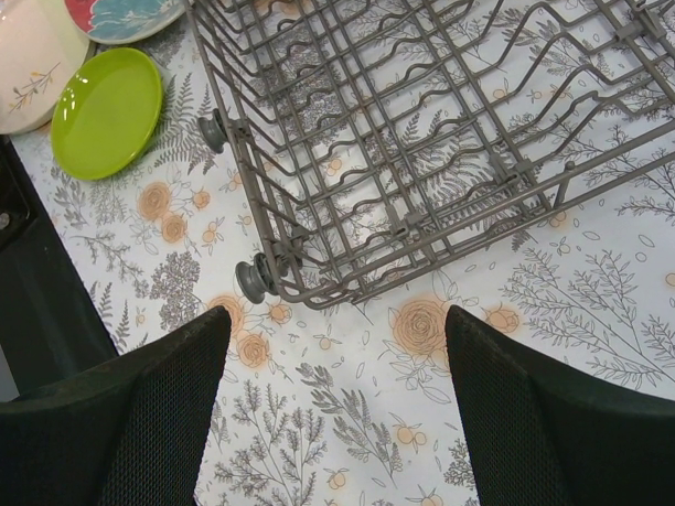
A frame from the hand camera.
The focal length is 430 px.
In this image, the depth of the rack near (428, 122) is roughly 347 mm.
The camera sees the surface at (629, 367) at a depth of 268 mm.
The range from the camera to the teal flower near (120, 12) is 485 mm.
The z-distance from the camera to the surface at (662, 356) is 263 mm.
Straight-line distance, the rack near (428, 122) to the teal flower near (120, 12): 382 mm.
